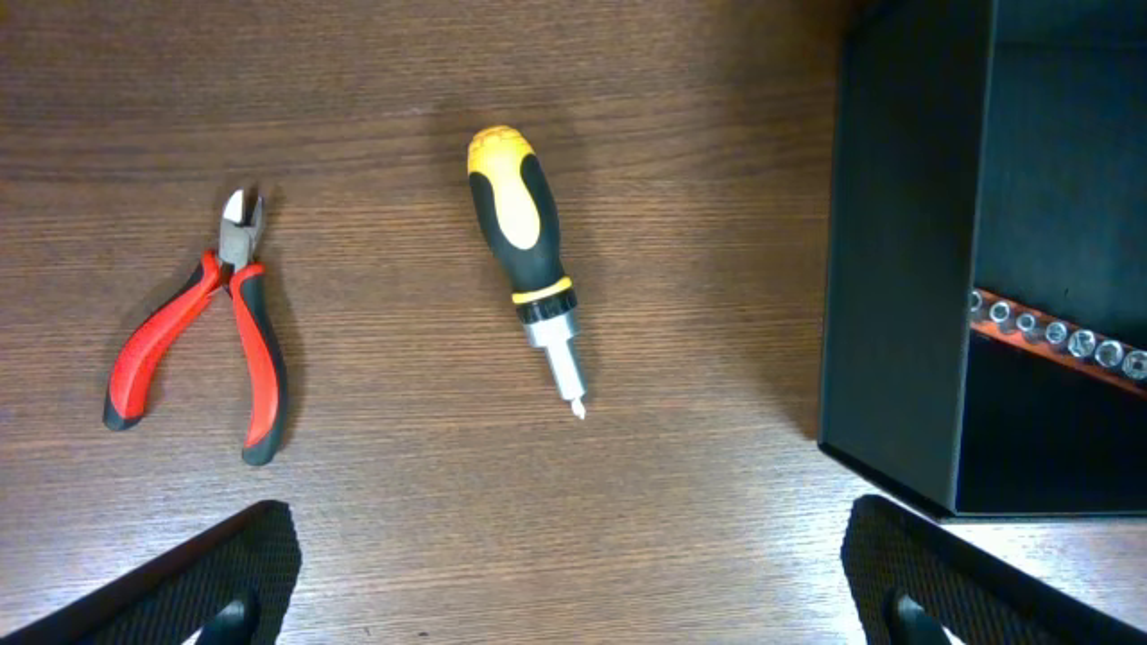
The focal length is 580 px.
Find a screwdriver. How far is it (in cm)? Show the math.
Position in the image: (515, 206)
Endpoints: (495, 126), (563, 399)
Size in pixels = sqrt((563 - 495)**2 + (399 - 126)**2) = 281 px
Real size ~ 11.0 cm
Depth = focal length * real size / size in pixels = 580 * 11.0 / 281 = 22.7 cm
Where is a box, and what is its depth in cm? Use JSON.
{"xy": [990, 448], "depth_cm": 25.2}
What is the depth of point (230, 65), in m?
0.235
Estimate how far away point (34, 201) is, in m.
0.235
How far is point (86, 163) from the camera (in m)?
0.235
